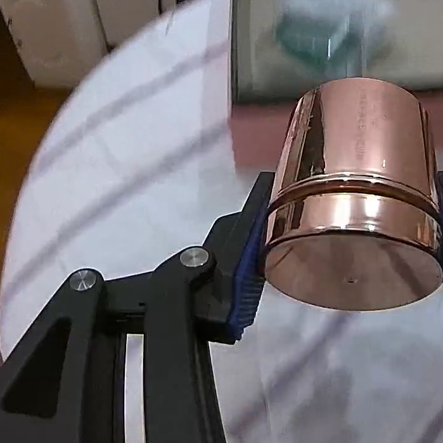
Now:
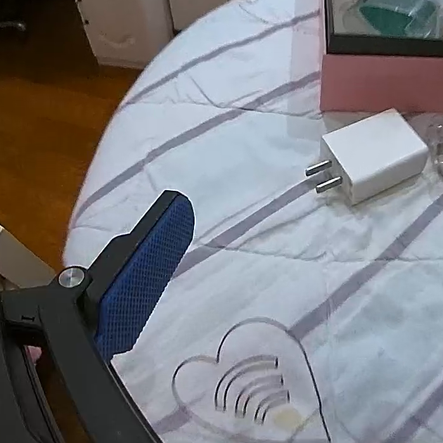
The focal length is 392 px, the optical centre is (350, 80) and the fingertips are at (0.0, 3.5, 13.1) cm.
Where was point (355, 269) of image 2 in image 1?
[290, 359]
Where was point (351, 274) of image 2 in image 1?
[286, 364]
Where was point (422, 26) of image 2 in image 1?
[345, 54]
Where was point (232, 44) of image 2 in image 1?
[136, 90]
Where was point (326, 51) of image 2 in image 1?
[233, 102]
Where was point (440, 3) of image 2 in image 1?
[365, 25]
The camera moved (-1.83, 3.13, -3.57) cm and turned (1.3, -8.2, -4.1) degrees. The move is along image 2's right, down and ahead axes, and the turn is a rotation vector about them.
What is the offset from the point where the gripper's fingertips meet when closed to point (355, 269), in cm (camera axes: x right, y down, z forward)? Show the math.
Same point in image 1: (290, 359)
Lens distortion: too large to triangulate
Depth ≈ 17.4 cm
Right of the camera ≈ 0.2 cm
Down from the camera ≈ 9.1 cm
From the fingertips = (right, down, depth) - fingertips = (0.2, 9.1, 17.4) - (0.0, 3.5, 13.1) = (0.2, 5.6, 4.3) cm
Between the fingers? no
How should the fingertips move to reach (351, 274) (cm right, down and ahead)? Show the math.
Same point in image 1: (286, 364)
Lens distortion: too large to triangulate
Depth ≈ 17.2 cm
Right of the camera ≈ 0.0 cm
Down from the camera ≈ 9.3 cm
From the fingertips = (right, down, depth) - fingertips = (0.0, 9.3, 17.2) - (0.0, 3.5, 13.1) = (0.0, 5.8, 4.1) cm
Between the fingers? no
